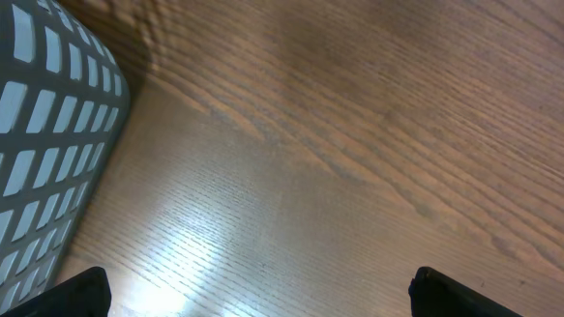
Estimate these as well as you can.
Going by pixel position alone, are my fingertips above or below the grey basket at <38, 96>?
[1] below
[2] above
1
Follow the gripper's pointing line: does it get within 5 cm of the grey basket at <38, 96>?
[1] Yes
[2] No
2
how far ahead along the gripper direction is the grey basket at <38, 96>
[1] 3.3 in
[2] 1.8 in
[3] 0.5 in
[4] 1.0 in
1
